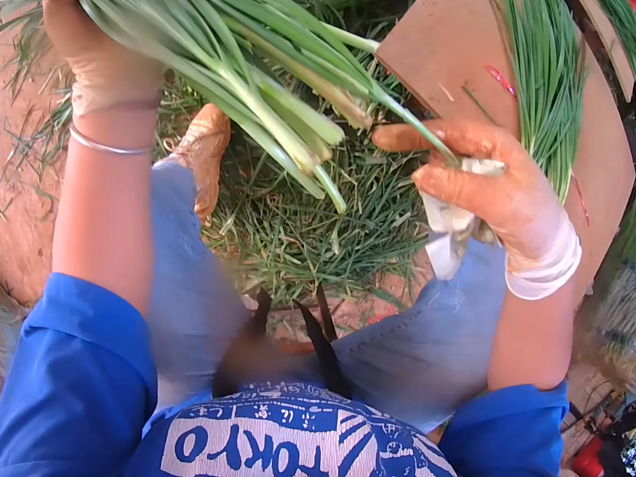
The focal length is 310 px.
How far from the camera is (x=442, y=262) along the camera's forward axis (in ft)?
0.61

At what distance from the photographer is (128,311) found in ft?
0.65

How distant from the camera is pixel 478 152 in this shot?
16.0cm

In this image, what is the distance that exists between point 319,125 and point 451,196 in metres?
0.08

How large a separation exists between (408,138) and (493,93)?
25.9 cm

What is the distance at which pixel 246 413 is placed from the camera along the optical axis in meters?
0.19

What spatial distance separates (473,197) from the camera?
0.488 feet

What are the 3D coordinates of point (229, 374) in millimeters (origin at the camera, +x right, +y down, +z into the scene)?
(-99, 160, 324)

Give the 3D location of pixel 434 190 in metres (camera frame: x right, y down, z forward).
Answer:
(0.064, -0.026, 0.158)

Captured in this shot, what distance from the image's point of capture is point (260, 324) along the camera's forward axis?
401mm

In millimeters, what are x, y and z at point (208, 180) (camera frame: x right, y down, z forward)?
(-232, -128, 625)

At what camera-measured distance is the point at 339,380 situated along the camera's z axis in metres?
0.33

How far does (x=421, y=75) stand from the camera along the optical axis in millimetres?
301

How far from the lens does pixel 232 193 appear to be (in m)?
0.70
